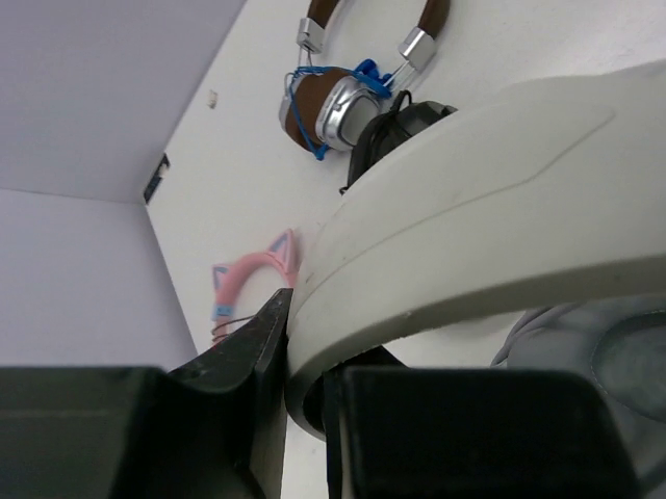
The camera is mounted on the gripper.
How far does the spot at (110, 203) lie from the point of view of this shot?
76.2 centimetres
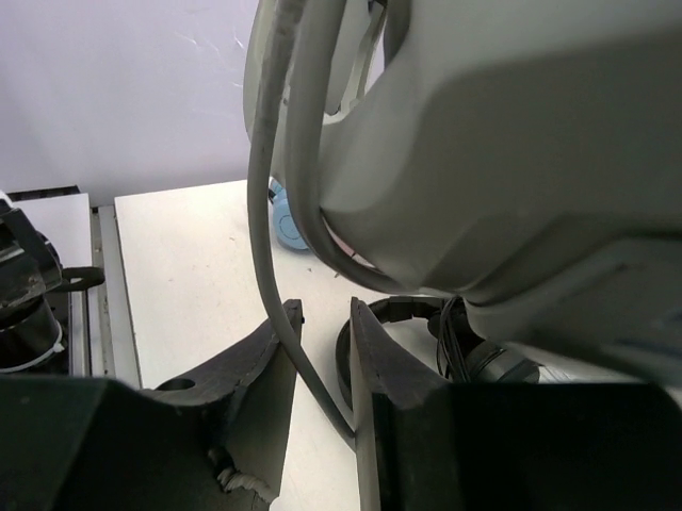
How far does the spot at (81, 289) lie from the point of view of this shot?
42.2 centimetres
